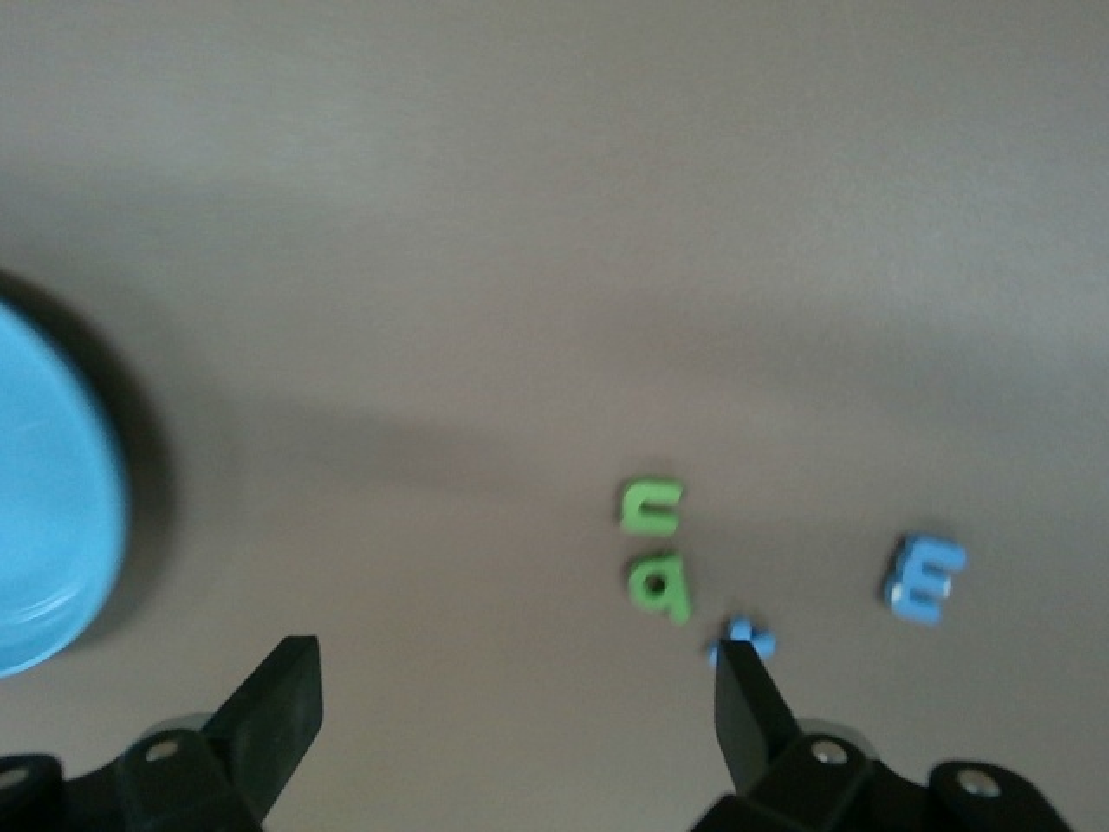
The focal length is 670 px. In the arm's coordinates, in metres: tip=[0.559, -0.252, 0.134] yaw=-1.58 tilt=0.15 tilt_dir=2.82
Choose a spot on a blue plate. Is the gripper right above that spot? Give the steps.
Blue plate: at (52, 503)
Spot straight below the gripper: (550, 493)
Offset right in the picture ~ -0.229 m
Offset up in the picture ~ -0.003 m
Picture right, in the arm's axes = (cos(yaw), sin(yaw)) = (cos(-1.58), sin(-1.58)) = (-0.009, -1.000)
Picture up, in the arm's axes = (-sin(yaw), cos(yaw)) = (1.000, -0.009)
Move = offset right * picture right + offset up * picture up = -0.229 * (-0.009, -1.000) + (-0.003) * (1.000, -0.009) = (-0.001, 0.229) m
Goal = tip + move = (0.559, -0.252) + (-0.001, 0.229) = (0.558, -0.023) m
Length of the move = sqrt((-0.001)**2 + 0.229**2) = 0.229 m
Lined up (within 0.02 m)? 0.229 >= 0.02, so no
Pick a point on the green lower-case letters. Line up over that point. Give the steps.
Green lower-case letters: at (674, 576)
Spot straight below the gripper: (550, 493)
Offset right in the picture ~ 0.055 m
Offset up in the picture ~ -0.036 m
Picture right, in the arm's axes = (cos(yaw), sin(yaw)) = (cos(-1.58), sin(-1.58)) = (-0.009, -1.000)
Picture up, in the arm's axes = (-sin(yaw), cos(yaw)) = (1.000, -0.009)
Move = offset right * picture right + offset up * picture up = 0.055 * (-0.009, -1.000) + (-0.036) * (1.000, -0.009) = (-0.036, -0.055) m
Goal = tip + move = (0.559, -0.252) + (-0.036, -0.055) = (0.523, -0.307) m
Length of the move = sqrt((-0.036)**2 + (-0.055)**2) = 0.066 m
Lined up before moving (within 0.02 m)? 0.066 >= 0.02, so no
